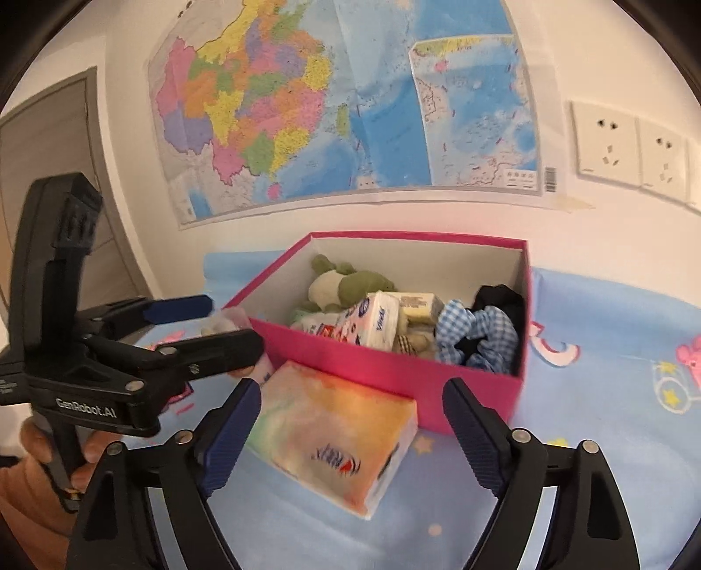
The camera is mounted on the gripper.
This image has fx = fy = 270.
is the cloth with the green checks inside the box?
there's a checked cloth in the box, but its checks are blue and white, not green.
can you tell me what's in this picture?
a pink-edged box holding a plush toy, packs and fabric items sits on a light blue patterned cover with a pastel pack in front, black grippers around it and a colorful map on the wall behind.
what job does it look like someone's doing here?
sorting items with a box
Which has the larger distance to the camera, the spot at pixel [298, 262] or the pastel pack at [337, 434]?
spot at pixel [298, 262]
